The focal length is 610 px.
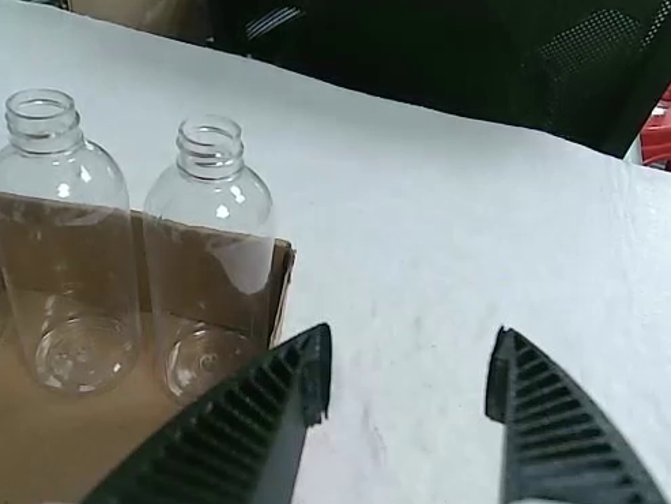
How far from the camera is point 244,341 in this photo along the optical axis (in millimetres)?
249

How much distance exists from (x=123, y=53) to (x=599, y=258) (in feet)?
1.158

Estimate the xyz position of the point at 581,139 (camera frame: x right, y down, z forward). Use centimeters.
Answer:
(23.2, -10.6, 56.6)

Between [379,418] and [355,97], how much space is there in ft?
0.880

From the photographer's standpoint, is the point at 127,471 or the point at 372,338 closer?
the point at 127,471

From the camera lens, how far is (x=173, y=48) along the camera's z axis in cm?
46.7

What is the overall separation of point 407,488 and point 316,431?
0.040 m

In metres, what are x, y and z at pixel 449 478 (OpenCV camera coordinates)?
(0.043, 0.085, 0.228)

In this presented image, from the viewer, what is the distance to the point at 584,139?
0.564 meters

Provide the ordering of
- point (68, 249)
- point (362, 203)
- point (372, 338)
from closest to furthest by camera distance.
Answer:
point (68, 249) → point (372, 338) → point (362, 203)

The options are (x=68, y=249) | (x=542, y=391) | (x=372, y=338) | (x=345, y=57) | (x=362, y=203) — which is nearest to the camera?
(x=542, y=391)

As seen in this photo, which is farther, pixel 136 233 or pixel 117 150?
pixel 117 150

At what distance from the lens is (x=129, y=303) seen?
0.771 ft

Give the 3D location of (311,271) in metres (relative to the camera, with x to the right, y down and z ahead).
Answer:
(-0.012, 0.010, 0.304)

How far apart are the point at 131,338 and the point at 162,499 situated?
6.69 inches

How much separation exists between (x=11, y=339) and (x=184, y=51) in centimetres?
28.3

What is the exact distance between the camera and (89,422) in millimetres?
229

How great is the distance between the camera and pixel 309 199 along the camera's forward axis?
348 mm

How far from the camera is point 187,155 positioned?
184 mm

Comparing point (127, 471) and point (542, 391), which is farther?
point (542, 391)

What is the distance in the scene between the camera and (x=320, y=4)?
564 mm

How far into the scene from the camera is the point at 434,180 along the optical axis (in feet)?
1.240

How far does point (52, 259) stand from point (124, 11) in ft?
3.792
